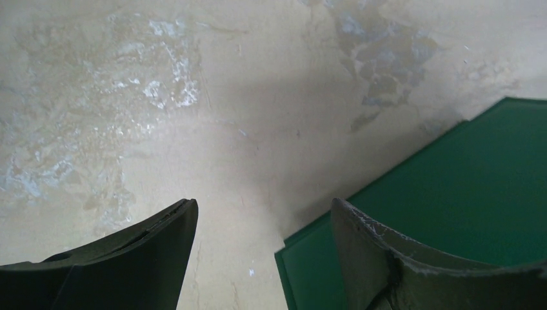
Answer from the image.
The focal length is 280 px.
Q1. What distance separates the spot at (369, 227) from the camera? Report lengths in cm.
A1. 9.9

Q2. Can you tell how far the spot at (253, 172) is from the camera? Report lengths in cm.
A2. 27.2

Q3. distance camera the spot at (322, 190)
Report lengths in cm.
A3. 28.6

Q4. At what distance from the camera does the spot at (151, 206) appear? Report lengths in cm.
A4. 26.8

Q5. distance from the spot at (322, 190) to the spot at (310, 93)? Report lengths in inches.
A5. 3.8

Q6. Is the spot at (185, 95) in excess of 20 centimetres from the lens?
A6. Yep

